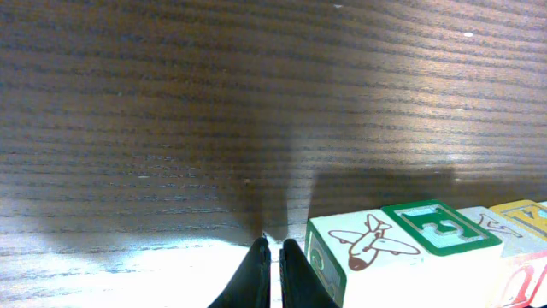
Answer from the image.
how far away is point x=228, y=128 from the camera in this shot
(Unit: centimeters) Approximately 8.3 cm.
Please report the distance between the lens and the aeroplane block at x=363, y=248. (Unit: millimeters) I'd estimate 88 mm.
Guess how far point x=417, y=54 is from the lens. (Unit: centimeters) I'd estimate 9.2 cm.
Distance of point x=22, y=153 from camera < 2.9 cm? No
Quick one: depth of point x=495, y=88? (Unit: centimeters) Its depth is about 10.8 cm.
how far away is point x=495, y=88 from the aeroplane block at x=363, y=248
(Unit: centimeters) ~8.3 cm
